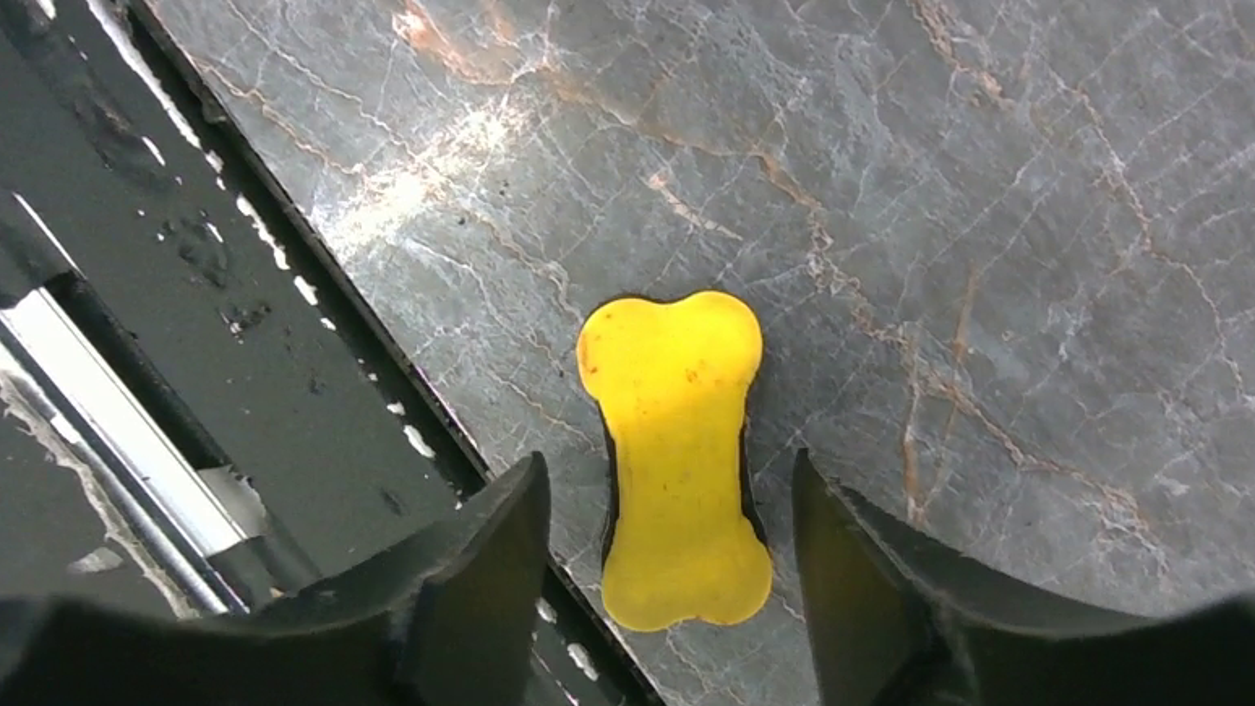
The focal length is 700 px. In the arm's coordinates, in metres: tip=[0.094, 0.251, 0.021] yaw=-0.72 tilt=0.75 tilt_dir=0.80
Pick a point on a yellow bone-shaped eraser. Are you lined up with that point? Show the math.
Yellow bone-shaped eraser: at (673, 463)
Where the gripper would land if lowered vertically: (671, 470)
Gap right in the picture: about 0.000 m
Gap up in the picture: about 0.003 m
Picture right, in the arm's axes = (cos(yaw), sin(yaw)) = (cos(-0.72), sin(-0.72)) = (0.752, -0.659)
Picture up, in the arm's axes = (-sin(yaw), cos(yaw)) = (0.659, 0.752)
Move = gap right * picture right + gap up * picture up = 0.000 * (0.752, -0.659) + 0.003 * (0.659, 0.752) = (0.002, 0.002) m
Target = tip + move = (0.094, 0.251) + (0.002, 0.002) = (0.096, 0.253) m
Length of the move = sqrt(0.002^2 + 0.002^2) = 0.003 m
Lined up (within 0.02 m)? 0.003 < 0.02, so yes
